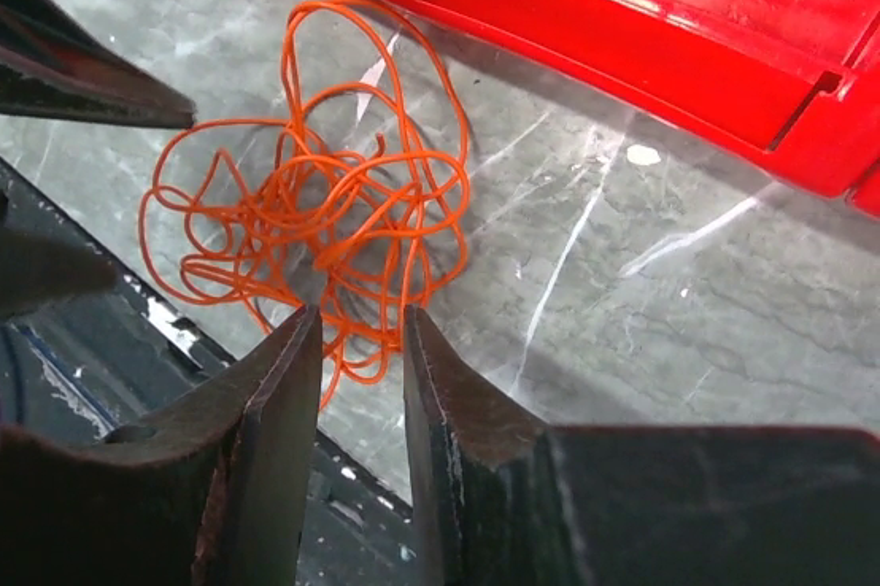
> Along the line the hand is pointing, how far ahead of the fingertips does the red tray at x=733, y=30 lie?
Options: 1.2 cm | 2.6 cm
2.6 cm
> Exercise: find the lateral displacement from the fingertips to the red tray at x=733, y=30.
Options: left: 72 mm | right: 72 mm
right: 72 mm
